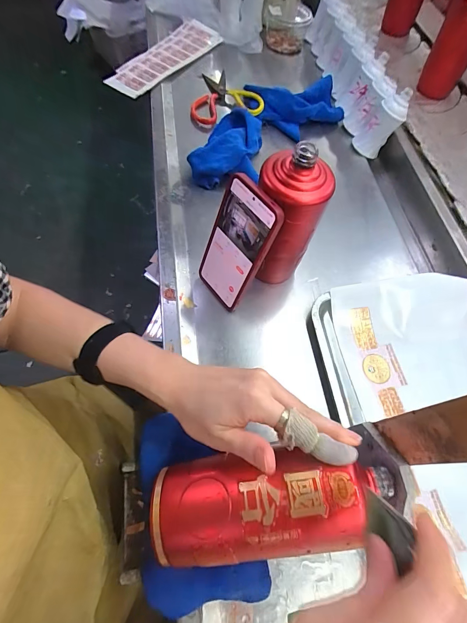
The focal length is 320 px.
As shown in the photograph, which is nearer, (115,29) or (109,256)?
(109,256)

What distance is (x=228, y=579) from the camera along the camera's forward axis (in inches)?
10.99

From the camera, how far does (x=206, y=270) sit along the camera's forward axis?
0.453 metres

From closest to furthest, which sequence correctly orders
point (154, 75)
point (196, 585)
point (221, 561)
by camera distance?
point (221, 561), point (196, 585), point (154, 75)

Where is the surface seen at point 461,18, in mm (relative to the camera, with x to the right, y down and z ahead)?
(444, -569, 608)

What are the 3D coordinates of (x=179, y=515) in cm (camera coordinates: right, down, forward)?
(-4.4, 16.8, 26.0)

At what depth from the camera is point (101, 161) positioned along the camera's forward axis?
5.017 ft

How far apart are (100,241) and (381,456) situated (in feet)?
4.257

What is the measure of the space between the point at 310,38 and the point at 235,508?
1.059 metres

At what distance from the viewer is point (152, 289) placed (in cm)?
136.4

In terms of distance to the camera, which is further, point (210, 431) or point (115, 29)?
point (115, 29)

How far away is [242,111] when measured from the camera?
0.603 metres

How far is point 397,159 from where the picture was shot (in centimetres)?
64.6

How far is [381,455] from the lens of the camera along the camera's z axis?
27.6cm

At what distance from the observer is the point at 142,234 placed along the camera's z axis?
1273 mm

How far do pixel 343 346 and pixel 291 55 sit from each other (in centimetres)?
81.7

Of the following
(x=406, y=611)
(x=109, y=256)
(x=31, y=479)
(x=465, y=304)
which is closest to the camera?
(x=406, y=611)

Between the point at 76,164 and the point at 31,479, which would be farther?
the point at 76,164

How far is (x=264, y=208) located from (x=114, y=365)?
0.723 feet

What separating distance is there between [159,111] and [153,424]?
0.598 metres

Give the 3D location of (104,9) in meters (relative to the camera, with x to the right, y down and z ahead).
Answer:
(-0.623, -1.467, 1.586)

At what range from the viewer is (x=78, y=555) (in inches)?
11.29

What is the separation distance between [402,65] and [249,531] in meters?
1.120
